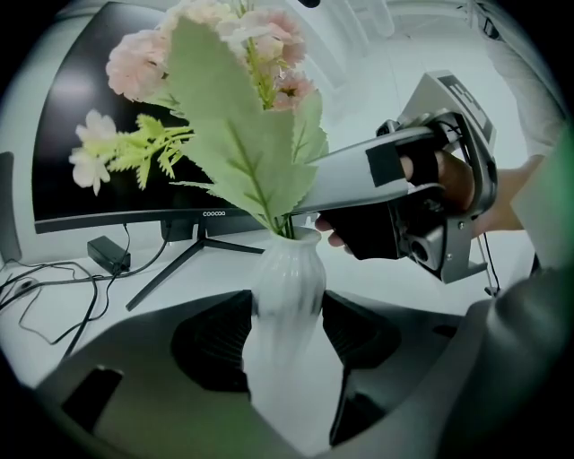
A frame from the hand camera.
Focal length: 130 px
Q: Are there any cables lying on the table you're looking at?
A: Yes, on the left
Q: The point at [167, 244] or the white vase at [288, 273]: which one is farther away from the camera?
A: the point at [167, 244]
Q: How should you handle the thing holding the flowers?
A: Grip it gently and keep it upright
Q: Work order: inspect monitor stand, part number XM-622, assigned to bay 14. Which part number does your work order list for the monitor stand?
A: The part number listed is XM-622.
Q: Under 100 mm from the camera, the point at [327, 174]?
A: yep
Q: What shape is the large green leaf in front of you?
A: Broad and pointed, with jagged edges
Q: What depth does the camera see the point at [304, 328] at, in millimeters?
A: roughly 84 mm
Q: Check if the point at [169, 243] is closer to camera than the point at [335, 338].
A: nope
